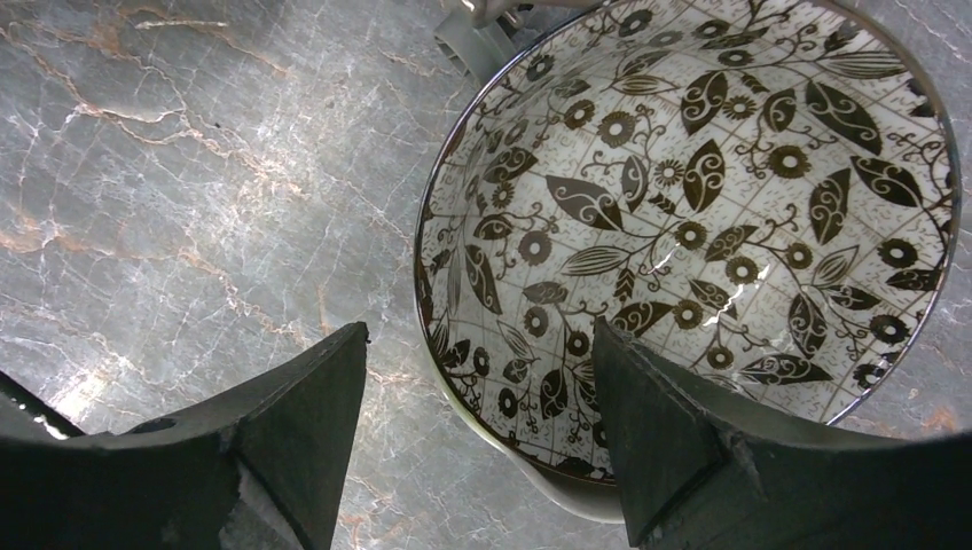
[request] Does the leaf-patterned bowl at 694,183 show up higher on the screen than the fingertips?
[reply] Yes.
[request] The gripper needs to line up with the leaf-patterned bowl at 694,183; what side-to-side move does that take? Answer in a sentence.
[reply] Measured left/right from the fingertips, the leaf-patterned bowl at 694,183 sits 6.3 cm right.
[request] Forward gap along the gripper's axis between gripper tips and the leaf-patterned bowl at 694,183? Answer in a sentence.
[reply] Ignoring sideways offset, the leaf-patterned bowl at 694,183 is ahead of the fingertips along the gripper's pointing direction by 3.0 cm.
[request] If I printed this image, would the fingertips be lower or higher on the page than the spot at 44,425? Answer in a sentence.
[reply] In the image, the fingertips appear higher than the spot at 44,425.
